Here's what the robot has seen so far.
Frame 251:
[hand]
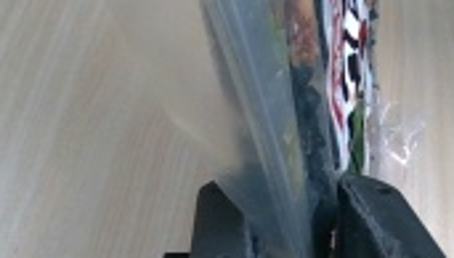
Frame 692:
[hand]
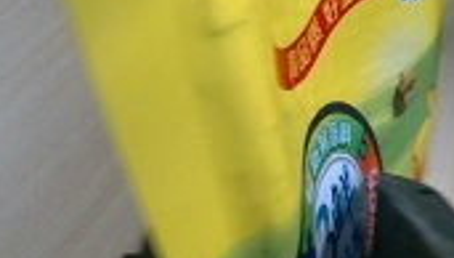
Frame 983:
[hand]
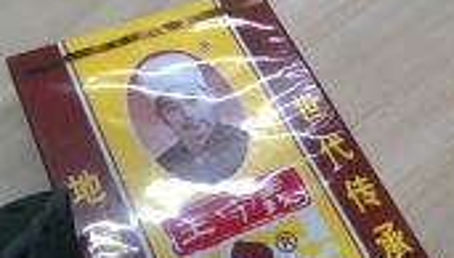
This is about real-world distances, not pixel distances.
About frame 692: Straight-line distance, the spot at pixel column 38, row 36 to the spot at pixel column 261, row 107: 0.138 metres.
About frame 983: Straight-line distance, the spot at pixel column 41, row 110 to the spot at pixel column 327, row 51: 0.080 metres.
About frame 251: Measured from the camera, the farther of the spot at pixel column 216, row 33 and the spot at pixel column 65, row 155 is the spot at pixel column 65, row 155.
